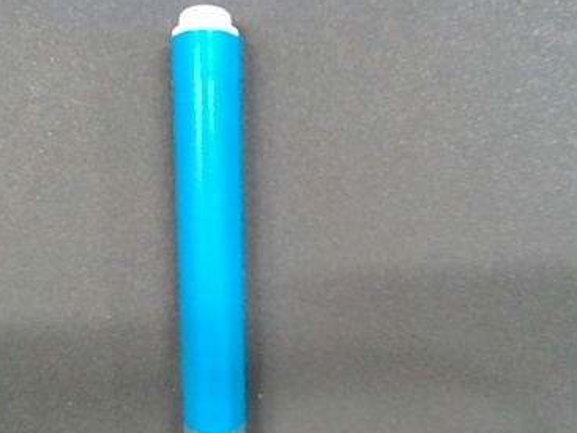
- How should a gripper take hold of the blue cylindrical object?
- It should close its jaws gently across the narrow sides of the barrel, as the smooth, rounded surface may roll or slip.
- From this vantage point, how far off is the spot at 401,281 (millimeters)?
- Estimated at 152 mm.
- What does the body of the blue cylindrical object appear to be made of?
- It appears to be made of smooth, slightly glossy plastic.
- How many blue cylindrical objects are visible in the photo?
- One
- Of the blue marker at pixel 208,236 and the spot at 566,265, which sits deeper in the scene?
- Farther: the spot at 566,265
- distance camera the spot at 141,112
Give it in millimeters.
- The depth is 147 mm.
